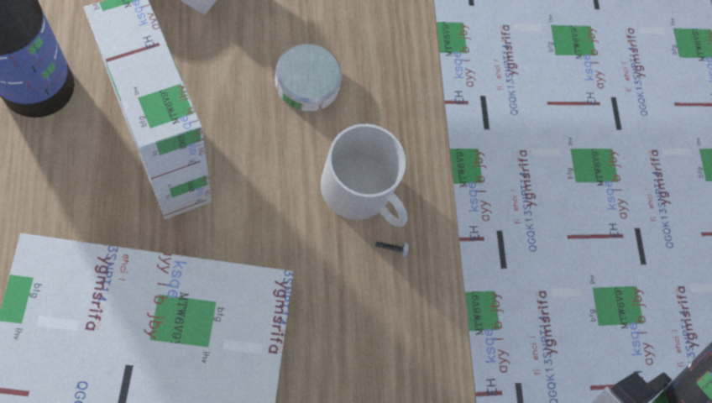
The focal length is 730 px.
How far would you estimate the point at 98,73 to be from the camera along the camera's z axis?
929 mm

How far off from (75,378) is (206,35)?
463mm

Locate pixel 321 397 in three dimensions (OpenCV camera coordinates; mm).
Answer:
(-39, 227, 847)

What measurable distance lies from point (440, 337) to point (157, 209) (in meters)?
0.377

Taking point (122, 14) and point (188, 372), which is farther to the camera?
point (188, 372)

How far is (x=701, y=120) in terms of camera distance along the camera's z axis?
209.7 cm

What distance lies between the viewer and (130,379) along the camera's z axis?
0.766 m

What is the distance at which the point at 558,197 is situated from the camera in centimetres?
195.5

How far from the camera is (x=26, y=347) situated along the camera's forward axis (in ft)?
2.498

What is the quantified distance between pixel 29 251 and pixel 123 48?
259 millimetres

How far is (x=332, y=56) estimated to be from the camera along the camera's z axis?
3.101 feet

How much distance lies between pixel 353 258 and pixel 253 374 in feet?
0.644

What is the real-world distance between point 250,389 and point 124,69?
35.4cm

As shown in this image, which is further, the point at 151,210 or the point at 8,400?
the point at 151,210

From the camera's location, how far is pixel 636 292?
1.904 metres

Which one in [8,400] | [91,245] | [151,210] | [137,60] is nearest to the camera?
[137,60]

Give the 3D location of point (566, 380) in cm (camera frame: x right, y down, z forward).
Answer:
(51.9, 44.3, 180.5)

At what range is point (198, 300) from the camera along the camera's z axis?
80.2cm

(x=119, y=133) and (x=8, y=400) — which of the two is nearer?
(x=8, y=400)

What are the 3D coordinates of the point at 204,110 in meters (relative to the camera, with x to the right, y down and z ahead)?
(-0.194, -0.116, 0.934)

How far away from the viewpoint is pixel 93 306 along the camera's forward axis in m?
0.784

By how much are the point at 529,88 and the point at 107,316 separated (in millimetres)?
1534

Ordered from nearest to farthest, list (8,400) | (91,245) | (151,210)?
(8,400)
(91,245)
(151,210)
